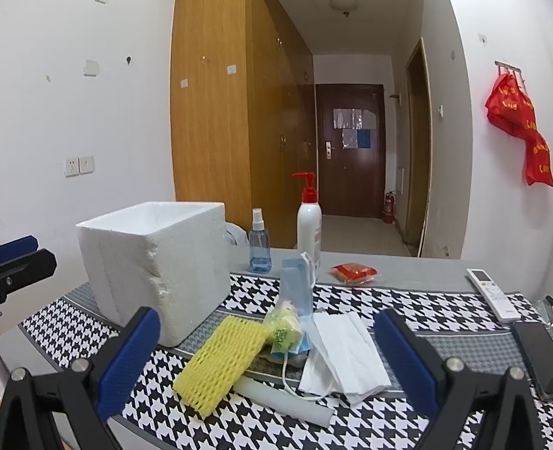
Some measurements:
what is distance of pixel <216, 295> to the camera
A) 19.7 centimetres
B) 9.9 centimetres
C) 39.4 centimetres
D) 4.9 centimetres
C)

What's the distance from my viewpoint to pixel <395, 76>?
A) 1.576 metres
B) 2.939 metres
B)

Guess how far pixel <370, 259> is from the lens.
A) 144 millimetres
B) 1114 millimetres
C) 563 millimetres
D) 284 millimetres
C)

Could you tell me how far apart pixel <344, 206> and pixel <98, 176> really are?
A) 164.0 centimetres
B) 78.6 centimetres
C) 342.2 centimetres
C)

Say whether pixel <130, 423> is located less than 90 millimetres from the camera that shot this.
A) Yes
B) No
B)

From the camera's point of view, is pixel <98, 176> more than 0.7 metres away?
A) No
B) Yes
B)

